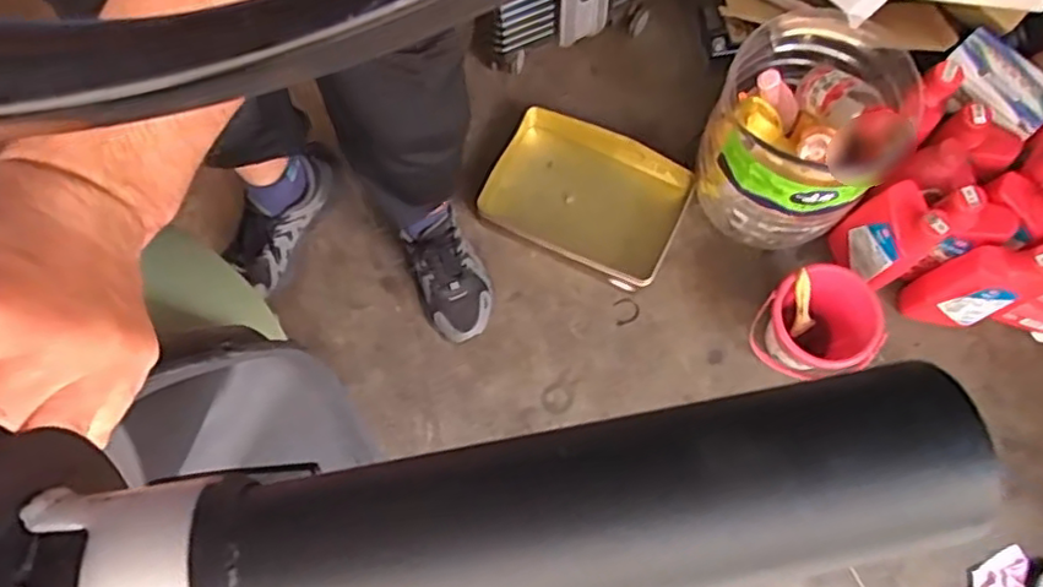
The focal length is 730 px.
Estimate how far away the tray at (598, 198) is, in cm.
118.9
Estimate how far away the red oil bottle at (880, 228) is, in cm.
104.7
